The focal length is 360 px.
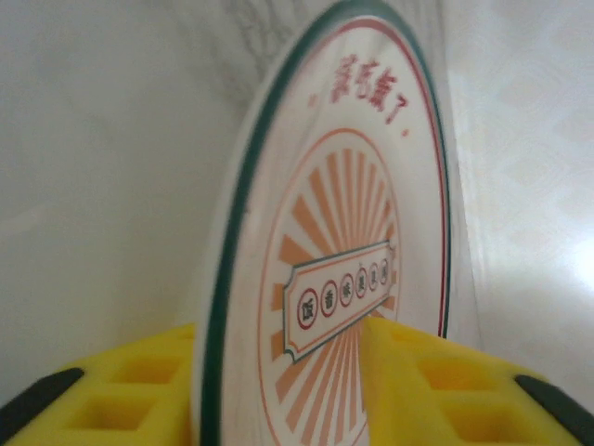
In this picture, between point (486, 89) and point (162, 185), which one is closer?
point (162, 185)

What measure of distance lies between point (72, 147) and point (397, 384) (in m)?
0.08

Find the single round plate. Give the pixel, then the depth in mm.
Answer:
[343,260], 135 mm

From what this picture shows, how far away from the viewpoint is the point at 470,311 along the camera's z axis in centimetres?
35.5

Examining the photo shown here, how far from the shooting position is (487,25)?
0.882 ft

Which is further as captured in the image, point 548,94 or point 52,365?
point 548,94

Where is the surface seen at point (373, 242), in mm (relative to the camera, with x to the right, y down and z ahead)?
(33, 9, 156)

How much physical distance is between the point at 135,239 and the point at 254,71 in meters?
0.07

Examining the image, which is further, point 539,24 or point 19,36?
point 539,24

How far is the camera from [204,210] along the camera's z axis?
10.0cm

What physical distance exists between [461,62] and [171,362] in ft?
1.02

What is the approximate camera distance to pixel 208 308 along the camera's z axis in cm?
9.1

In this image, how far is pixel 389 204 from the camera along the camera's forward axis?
0.17 m

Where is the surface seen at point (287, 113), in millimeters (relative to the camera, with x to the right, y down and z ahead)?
(-3, -33, 110)

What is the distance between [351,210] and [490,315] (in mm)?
315

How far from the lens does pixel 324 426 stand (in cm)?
12.3

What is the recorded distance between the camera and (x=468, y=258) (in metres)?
0.35

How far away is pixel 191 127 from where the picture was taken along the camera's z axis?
0.319ft
